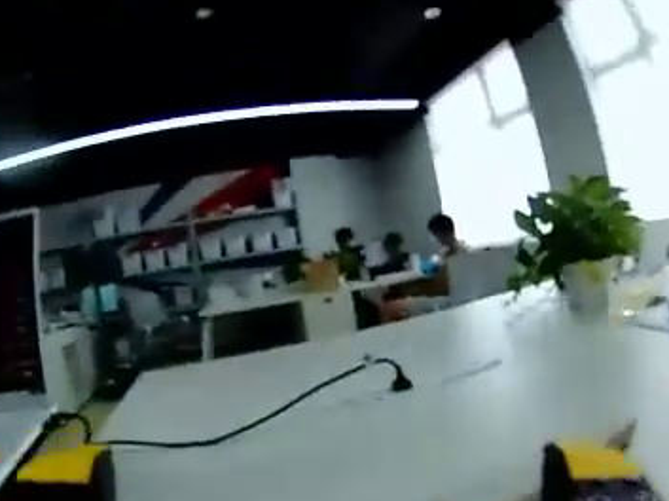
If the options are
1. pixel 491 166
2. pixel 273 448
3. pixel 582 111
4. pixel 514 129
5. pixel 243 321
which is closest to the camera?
pixel 273 448

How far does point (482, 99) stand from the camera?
3573 millimetres

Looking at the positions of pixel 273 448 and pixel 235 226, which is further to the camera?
pixel 235 226

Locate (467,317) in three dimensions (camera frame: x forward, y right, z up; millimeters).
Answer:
(1140, 401, -199)

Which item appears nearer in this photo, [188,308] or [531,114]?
[531,114]

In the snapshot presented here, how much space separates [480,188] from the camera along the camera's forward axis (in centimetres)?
387.1

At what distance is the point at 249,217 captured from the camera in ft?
17.258

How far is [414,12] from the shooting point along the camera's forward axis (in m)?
2.936

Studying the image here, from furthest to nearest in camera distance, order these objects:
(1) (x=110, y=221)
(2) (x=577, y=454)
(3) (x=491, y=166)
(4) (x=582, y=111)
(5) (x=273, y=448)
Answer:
(1) (x=110, y=221) → (3) (x=491, y=166) → (4) (x=582, y=111) → (5) (x=273, y=448) → (2) (x=577, y=454)

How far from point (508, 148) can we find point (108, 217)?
15.833ft

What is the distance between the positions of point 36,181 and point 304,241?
398.7 centimetres

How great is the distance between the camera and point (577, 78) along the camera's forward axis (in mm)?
2374

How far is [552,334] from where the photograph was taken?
0.757 m

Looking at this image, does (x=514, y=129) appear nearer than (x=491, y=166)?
Yes

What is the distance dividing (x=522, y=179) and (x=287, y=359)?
305.4 centimetres

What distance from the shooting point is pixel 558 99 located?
261.8 centimetres

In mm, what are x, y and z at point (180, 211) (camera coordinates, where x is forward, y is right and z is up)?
(5075, -2070, 545)

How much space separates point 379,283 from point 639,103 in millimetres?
2492

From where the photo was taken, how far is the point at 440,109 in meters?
4.292

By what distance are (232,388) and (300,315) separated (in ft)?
7.684

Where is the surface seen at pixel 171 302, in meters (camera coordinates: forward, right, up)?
(4.805, -2.112, -0.654)

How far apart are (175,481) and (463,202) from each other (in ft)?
13.830

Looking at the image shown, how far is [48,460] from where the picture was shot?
75 mm
